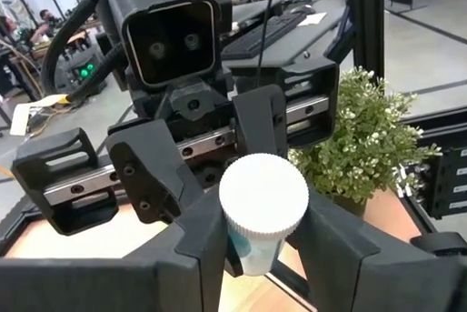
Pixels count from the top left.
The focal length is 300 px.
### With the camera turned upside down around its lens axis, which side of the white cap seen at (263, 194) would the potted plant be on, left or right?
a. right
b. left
b

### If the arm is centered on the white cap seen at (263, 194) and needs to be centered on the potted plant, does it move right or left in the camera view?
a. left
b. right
b

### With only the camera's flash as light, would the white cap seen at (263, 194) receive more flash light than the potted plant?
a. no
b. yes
b

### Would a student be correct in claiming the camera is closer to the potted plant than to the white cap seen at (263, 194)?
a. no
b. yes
a

